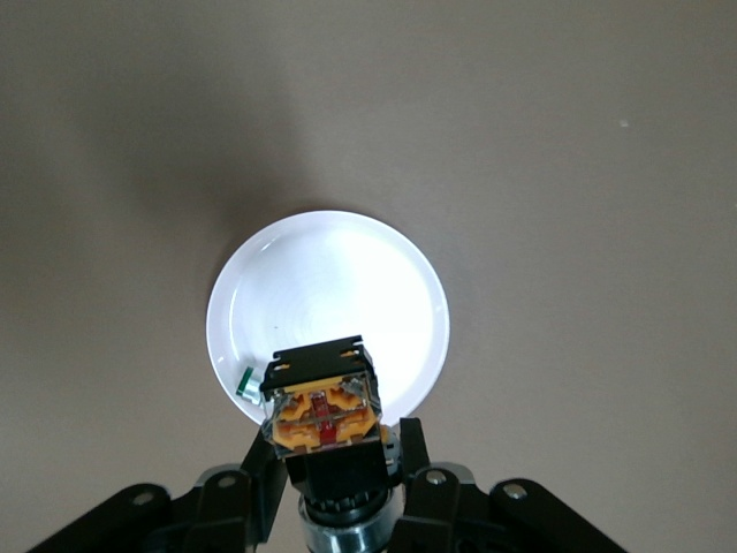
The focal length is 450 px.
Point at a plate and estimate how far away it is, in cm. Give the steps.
Position in the image: (333, 289)
Edge pixels: (206, 317), (448, 317)
Size in the image = 448 - 206 = 242 px
Real size ≈ 18.5 cm
Depth = focal length × real size / size in the image = 450 × 18.5 / 242 = 34.4 cm
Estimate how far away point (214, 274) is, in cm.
34.1
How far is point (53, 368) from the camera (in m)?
0.342
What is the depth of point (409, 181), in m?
0.344
